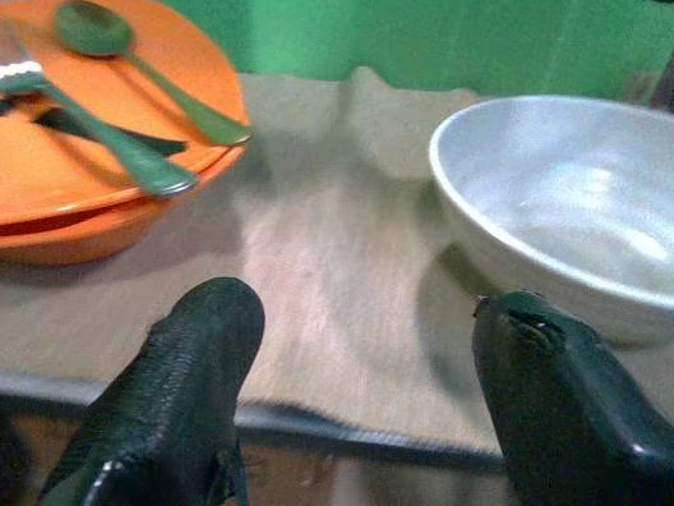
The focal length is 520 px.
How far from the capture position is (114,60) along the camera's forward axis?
273mm

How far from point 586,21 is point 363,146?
0.651 feet

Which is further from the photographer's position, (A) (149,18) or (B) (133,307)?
(A) (149,18)

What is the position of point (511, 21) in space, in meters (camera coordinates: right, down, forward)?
(0.128, -0.171, 0.387)

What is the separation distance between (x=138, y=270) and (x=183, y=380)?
0.625 feet

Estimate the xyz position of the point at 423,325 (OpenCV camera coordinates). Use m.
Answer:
(0.038, 0.032, 0.230)

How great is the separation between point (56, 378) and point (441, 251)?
7.22 inches

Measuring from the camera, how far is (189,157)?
0.716ft

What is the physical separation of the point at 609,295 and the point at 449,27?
0.284 m

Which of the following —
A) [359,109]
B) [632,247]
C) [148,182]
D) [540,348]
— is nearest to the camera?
[540,348]

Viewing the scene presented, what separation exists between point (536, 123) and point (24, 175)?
24.4 cm

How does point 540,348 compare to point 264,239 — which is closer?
point 540,348

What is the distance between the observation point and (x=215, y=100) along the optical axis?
0.254m

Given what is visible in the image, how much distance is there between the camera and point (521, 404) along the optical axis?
7.9cm

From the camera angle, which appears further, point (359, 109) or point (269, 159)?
point (359, 109)

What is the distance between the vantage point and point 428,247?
10.57 inches

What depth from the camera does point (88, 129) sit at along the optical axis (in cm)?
21.1

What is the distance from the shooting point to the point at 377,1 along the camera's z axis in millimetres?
383

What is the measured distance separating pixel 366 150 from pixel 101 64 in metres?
0.162

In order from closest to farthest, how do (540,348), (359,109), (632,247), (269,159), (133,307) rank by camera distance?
(540,348) < (133,307) < (632,247) < (269,159) < (359,109)

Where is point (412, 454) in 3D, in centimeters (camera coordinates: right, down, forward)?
(2.8, 7.5, 19.2)

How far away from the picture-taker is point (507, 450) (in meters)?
0.083

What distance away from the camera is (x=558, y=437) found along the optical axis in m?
0.069
